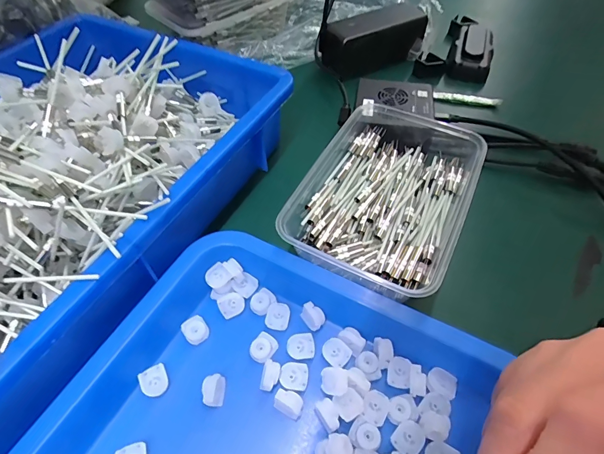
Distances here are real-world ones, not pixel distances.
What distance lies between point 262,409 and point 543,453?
0.167 meters

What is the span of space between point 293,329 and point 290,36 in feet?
1.367

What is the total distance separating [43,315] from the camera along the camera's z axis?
0.650 ft

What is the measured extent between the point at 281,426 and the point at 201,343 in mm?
79

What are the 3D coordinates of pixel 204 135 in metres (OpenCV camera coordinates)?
(-0.083, -0.078, 0.309)

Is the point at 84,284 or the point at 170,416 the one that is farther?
the point at 170,416

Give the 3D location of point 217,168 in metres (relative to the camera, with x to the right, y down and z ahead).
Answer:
(-0.063, -0.044, 0.272)

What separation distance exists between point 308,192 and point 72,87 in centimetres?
19.5

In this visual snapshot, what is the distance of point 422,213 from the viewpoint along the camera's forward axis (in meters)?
0.285

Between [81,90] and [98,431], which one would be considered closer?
[98,431]

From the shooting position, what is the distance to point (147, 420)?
23.0 cm

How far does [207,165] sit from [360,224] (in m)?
0.127

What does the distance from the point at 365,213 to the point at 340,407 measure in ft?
0.473

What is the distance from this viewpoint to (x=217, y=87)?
38.6 cm

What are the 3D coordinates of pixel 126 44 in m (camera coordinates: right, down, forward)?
(-0.195, -0.202, 0.404)

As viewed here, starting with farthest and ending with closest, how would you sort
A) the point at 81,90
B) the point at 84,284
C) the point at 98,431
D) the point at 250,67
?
the point at 250,67, the point at 81,90, the point at 98,431, the point at 84,284

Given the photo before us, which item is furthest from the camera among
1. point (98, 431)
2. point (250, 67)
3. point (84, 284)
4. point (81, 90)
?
point (250, 67)

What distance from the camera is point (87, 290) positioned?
20.6 centimetres

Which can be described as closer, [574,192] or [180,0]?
[574,192]

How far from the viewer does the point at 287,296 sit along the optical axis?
11.05 inches

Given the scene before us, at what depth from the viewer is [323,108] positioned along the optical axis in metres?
0.437

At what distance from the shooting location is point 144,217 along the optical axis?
23.1 centimetres

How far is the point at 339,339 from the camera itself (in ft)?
0.834
